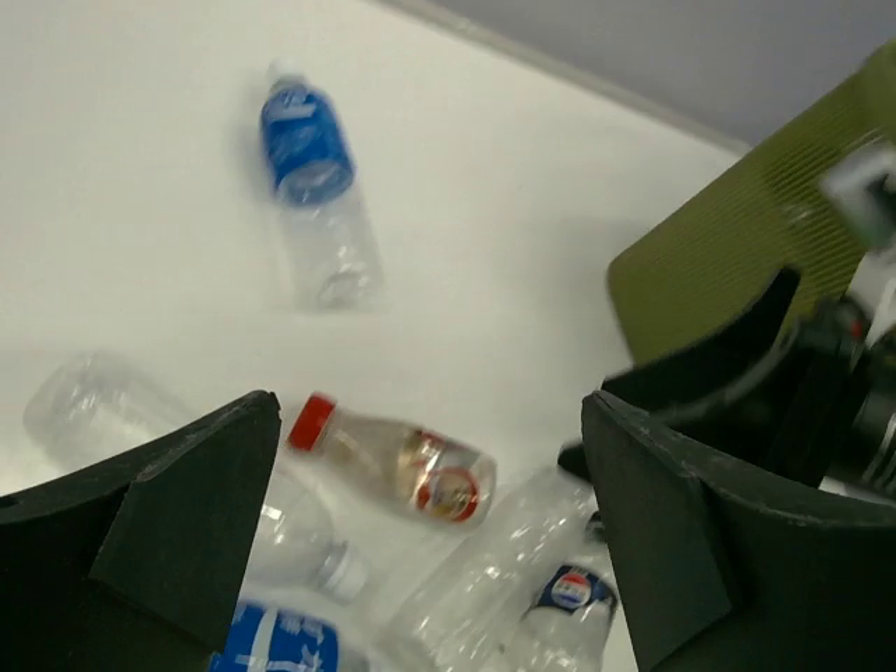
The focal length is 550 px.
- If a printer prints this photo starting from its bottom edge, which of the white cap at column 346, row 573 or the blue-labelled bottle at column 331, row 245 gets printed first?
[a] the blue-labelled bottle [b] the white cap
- [b]
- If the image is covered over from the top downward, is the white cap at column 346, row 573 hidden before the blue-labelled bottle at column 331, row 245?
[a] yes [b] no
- [b]
